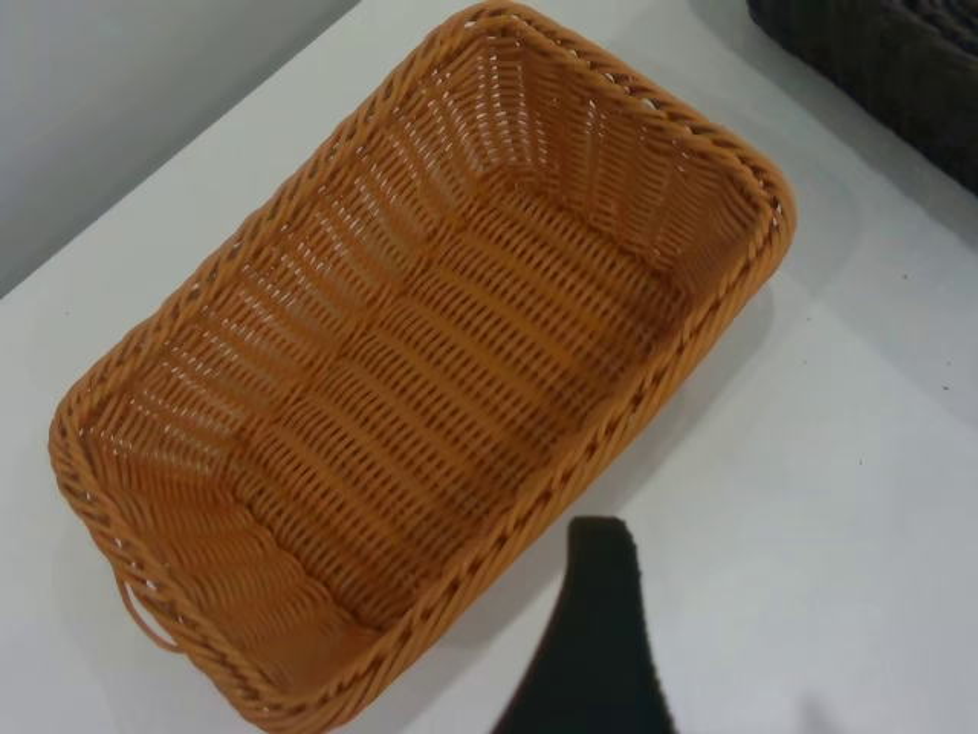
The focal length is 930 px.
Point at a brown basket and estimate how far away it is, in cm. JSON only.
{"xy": [314, 454], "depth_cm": 53.9}
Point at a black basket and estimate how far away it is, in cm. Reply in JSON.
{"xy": [902, 57], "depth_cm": 45.1}
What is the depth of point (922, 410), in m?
0.472
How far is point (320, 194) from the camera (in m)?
0.510
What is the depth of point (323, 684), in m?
0.403
